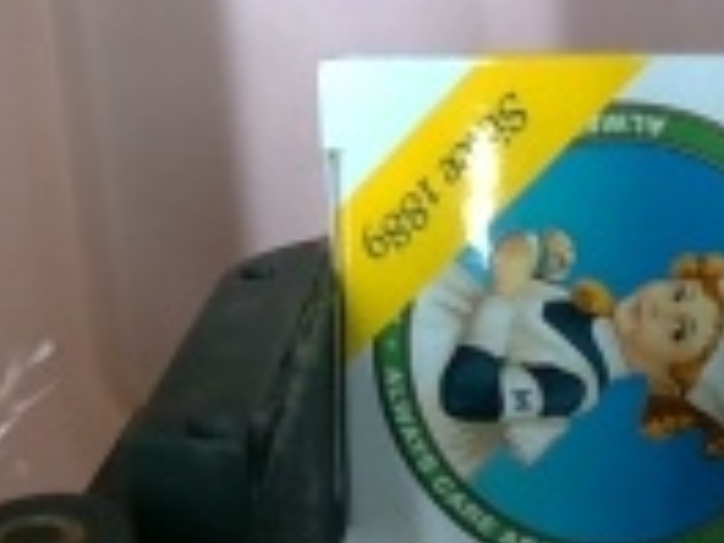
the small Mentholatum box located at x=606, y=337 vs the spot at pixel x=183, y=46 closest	The small Mentholatum box located at x=606, y=337
